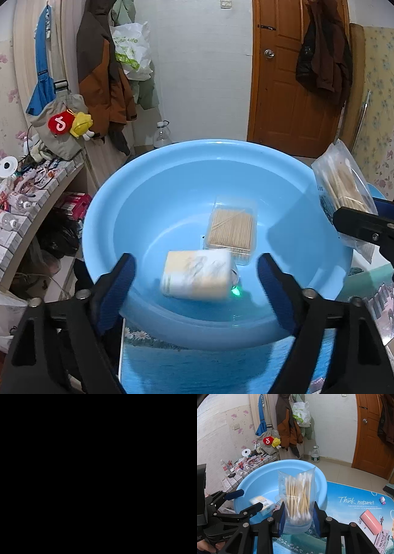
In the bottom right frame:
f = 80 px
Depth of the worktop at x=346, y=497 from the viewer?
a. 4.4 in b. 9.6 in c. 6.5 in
b.

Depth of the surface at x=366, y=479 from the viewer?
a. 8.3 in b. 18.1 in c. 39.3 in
c.

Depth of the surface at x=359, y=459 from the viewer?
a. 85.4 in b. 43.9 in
b.

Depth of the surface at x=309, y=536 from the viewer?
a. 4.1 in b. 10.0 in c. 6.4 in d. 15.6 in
c.

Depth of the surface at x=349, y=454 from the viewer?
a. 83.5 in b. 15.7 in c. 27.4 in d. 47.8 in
d.

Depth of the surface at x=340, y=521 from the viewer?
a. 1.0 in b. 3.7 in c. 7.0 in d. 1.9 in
c.

